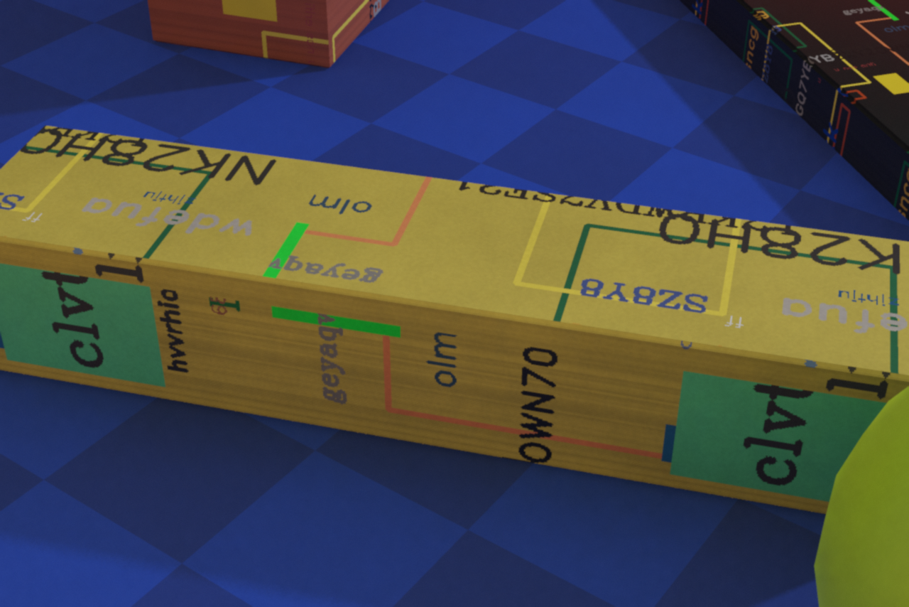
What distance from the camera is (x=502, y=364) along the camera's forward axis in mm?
257

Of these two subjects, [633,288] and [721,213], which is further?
[721,213]

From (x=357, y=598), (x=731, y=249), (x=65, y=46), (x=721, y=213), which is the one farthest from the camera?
(x=65, y=46)

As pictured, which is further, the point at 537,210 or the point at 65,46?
the point at 65,46

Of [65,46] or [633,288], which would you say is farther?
[65,46]

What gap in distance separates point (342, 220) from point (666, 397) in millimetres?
75

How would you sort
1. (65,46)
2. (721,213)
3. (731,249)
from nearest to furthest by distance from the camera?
(731,249) → (721,213) → (65,46)

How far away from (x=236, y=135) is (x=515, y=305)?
150 millimetres

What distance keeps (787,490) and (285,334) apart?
0.10 m

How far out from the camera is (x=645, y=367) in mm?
249

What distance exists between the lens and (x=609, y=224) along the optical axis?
27.5cm

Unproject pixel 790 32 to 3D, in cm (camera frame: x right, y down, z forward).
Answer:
(9.6, -7.8, 39.2)

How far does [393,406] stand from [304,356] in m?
0.02

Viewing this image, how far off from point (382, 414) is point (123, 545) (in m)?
0.06

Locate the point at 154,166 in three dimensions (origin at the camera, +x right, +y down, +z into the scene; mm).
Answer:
(-64, -29, 293)

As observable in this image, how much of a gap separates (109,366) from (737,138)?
0.609 ft

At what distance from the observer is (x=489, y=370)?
0.849 feet

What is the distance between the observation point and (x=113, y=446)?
274 mm

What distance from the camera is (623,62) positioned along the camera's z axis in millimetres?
414

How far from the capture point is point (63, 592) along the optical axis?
9.58 inches

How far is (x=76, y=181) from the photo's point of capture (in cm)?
28.8

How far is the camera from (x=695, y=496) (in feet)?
0.86

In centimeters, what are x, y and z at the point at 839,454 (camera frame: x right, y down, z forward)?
(7.0, 2.8, 25.0)
